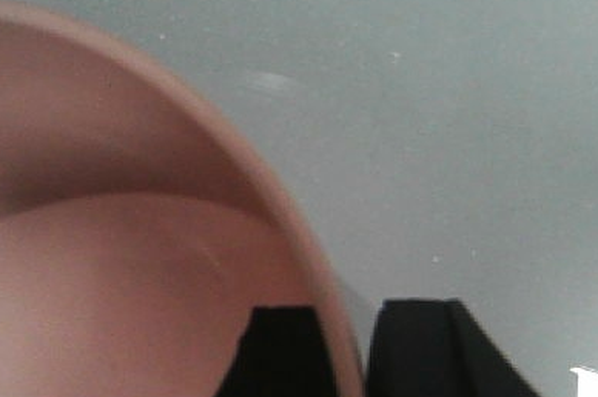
For alignment with the pink bowl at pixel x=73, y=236, the direction of travel is left.
The image puts the pink bowl at a depth of 15 cm.
